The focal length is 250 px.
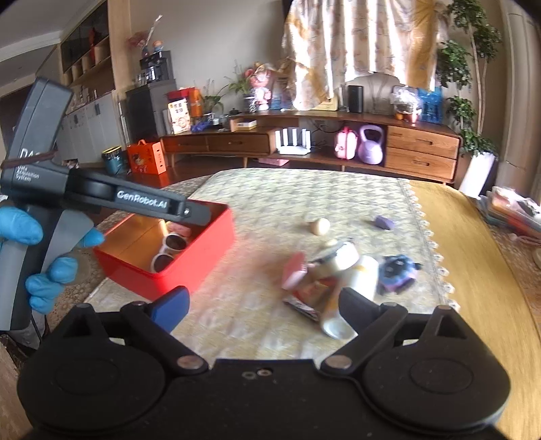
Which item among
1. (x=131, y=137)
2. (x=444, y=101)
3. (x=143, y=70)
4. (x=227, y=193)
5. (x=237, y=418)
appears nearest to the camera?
(x=237, y=418)

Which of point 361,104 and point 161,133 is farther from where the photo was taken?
point 161,133

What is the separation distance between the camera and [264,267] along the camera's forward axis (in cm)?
36.9

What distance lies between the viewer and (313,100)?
168.8cm

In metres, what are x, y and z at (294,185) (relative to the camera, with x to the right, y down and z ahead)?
(0.069, -0.108, 0.597)

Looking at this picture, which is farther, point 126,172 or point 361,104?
point 126,172

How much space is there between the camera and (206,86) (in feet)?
6.806

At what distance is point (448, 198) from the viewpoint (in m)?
0.500

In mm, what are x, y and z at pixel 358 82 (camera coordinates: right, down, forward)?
(690, -1099, 1542)

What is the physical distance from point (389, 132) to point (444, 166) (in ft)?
1.436

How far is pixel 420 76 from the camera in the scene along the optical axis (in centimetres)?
122.5

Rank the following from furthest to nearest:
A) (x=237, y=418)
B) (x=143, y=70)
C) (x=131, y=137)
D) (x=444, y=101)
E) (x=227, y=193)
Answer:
(x=131, y=137), (x=143, y=70), (x=444, y=101), (x=227, y=193), (x=237, y=418)

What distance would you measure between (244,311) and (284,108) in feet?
6.108

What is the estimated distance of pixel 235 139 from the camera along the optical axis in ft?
6.206

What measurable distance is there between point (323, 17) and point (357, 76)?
0.507 m

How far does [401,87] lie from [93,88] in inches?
146.32

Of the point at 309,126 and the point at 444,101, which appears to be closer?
the point at 444,101

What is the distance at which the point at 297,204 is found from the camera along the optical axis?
0.523m

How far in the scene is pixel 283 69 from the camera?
1.646 meters

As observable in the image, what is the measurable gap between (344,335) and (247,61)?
2192 mm

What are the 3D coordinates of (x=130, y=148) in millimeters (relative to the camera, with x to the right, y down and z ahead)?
(-1417, -868, 2271)

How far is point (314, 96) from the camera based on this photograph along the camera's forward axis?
5.484 ft

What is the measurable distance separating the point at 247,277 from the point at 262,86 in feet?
6.287
